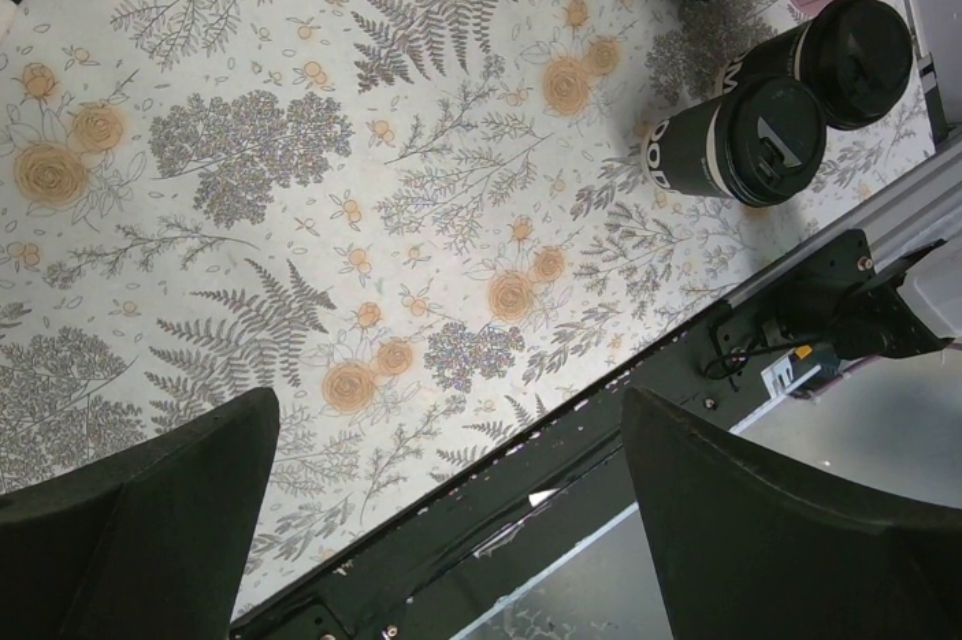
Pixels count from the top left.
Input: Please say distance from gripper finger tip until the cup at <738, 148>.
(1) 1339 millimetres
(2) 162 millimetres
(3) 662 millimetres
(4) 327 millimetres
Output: 4
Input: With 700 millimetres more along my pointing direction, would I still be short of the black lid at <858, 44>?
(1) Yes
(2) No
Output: 2
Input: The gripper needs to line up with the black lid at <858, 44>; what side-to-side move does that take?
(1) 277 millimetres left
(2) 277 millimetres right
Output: 2
